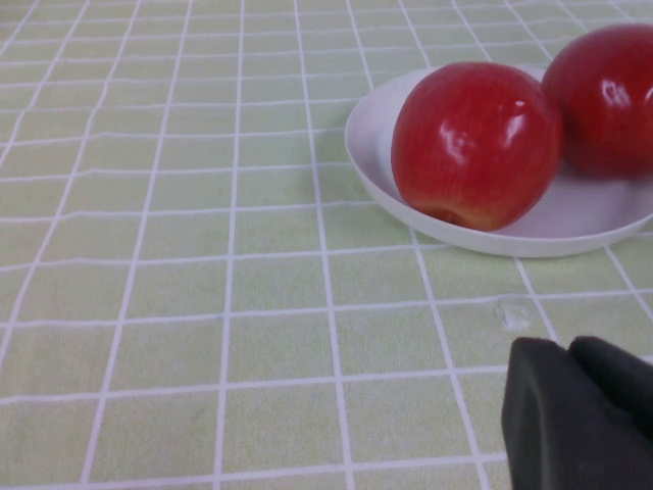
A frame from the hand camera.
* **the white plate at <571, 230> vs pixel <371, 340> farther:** The white plate at <571, 230>.
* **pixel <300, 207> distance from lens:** 346mm.
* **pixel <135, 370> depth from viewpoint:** 265mm.
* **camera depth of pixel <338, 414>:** 246mm.
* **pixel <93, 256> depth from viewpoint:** 319mm.
